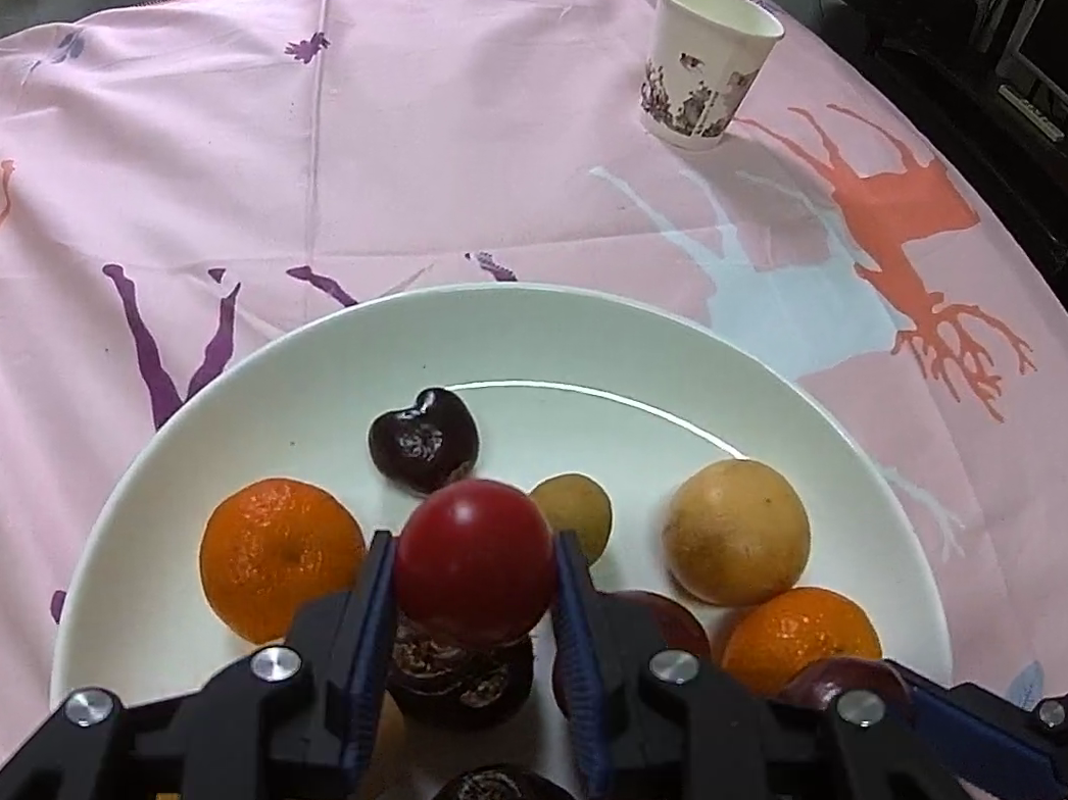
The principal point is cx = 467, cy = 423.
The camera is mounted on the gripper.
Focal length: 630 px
Estimate where the paper cup is relative to the camera in 3D, returning x, y, z in centimeters with axes x right, y forward, z up. (11.8, 25.7, 17.2)
